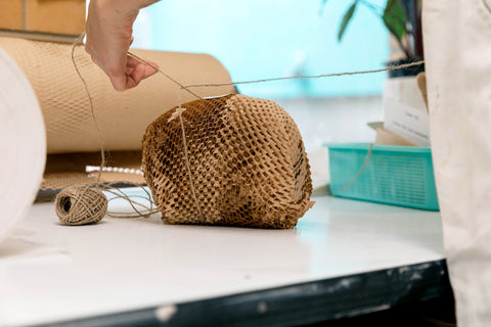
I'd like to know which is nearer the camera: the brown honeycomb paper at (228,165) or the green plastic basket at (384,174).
the brown honeycomb paper

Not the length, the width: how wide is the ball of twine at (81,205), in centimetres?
6.6 cm

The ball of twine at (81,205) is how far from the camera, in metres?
1.039 m

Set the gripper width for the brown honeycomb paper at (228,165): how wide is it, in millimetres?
205 mm

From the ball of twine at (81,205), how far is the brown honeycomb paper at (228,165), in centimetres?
20.0 cm

